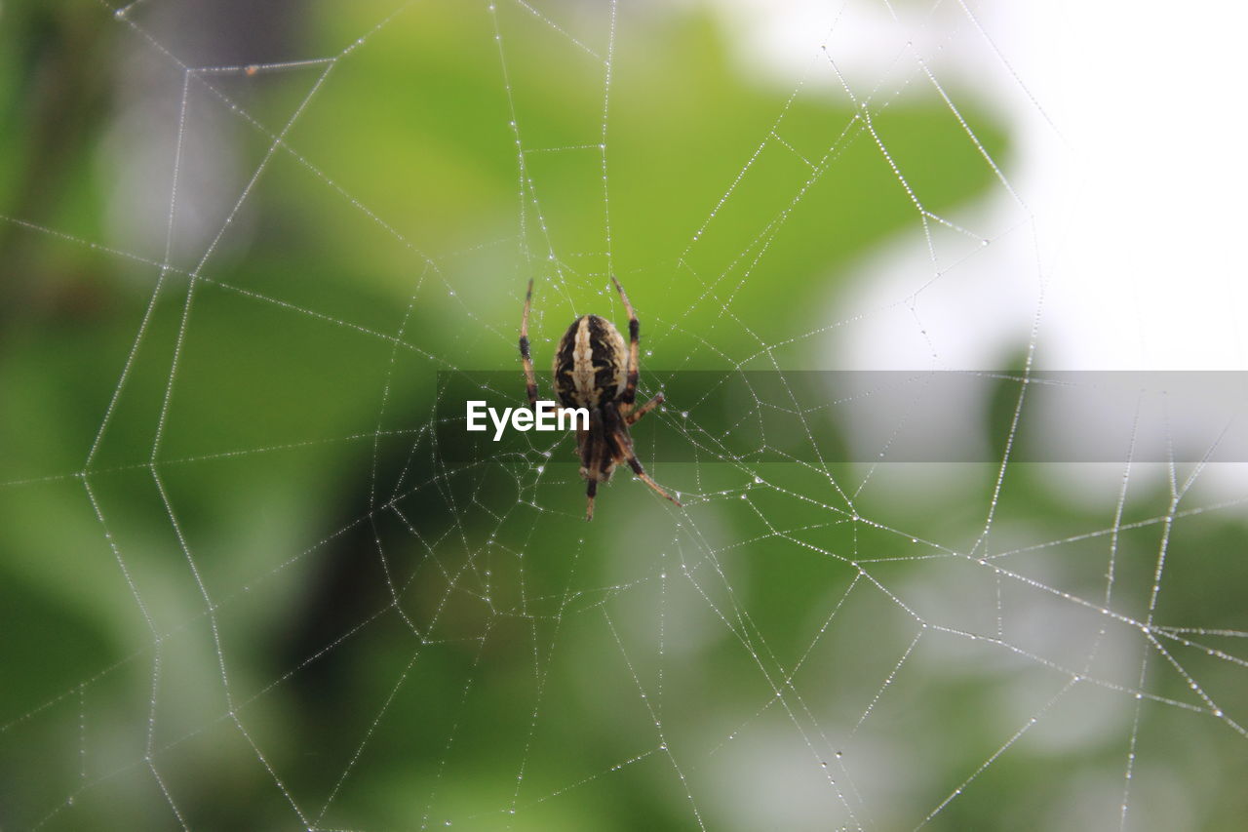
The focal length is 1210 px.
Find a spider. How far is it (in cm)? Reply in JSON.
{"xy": [596, 391], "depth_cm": 9.6}
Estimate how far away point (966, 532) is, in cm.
8.1
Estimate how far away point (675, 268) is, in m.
0.075
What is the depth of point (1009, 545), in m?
0.082
